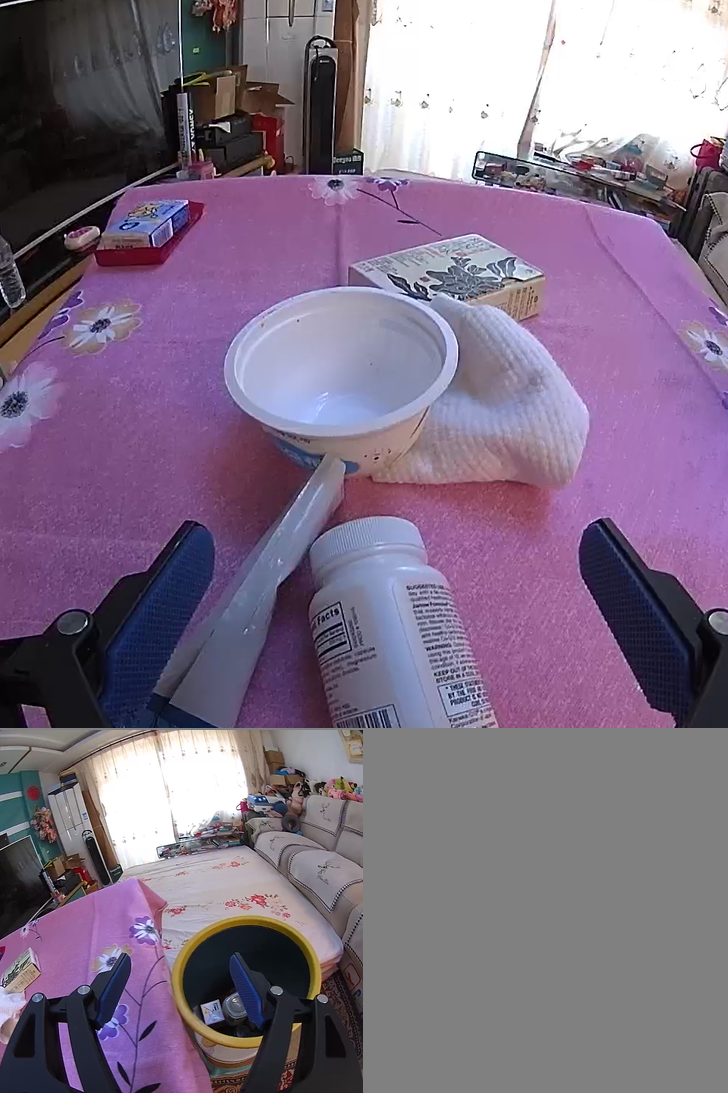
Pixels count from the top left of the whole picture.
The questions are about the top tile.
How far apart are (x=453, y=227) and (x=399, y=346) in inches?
9.67

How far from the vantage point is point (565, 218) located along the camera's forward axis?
0.426 m

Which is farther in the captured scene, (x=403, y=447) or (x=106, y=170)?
(x=106, y=170)

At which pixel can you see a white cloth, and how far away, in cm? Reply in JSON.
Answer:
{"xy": [506, 412], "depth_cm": 18.0}

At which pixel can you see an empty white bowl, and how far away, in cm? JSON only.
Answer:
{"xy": [342, 368], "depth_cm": 21.9}

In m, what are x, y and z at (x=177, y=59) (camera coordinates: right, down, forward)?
(-0.816, -1.329, 1.503)

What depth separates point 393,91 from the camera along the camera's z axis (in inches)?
95.18

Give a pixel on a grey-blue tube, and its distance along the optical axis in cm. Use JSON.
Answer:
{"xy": [241, 617], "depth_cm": 11.8}

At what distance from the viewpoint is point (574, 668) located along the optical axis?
0.126m

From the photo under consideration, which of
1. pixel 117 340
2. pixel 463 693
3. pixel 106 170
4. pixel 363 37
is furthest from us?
pixel 363 37

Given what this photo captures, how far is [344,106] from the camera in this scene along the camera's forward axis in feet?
7.751

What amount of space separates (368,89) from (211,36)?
1031mm

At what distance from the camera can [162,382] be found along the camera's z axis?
23.7 cm

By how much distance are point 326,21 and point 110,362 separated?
248.4 centimetres

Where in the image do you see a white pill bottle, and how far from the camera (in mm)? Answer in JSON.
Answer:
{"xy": [403, 655], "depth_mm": 97}

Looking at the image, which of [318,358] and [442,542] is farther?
[318,358]

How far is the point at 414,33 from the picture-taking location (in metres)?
2.158

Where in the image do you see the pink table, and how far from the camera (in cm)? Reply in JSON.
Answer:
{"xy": [630, 332], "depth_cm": 29.9}

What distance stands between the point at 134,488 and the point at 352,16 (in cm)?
286.5

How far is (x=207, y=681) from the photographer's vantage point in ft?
0.346

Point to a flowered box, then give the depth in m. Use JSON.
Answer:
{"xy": [447, 274], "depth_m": 0.274}

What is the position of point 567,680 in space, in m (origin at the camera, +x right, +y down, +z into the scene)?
(0.073, 0.114, 0.123)

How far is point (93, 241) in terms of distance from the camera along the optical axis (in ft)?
3.981
